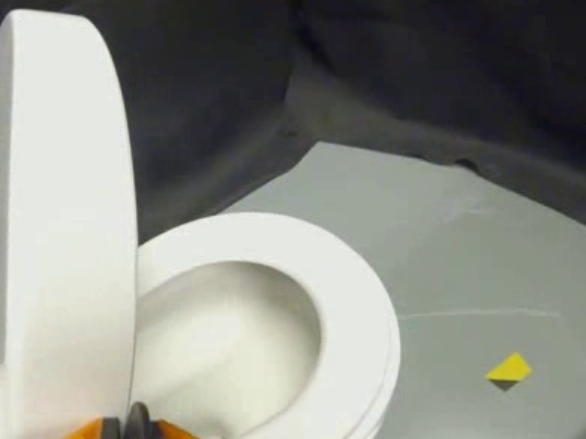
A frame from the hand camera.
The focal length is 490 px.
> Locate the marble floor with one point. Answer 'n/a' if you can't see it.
n/a
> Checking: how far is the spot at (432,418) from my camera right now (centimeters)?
64.5 cm
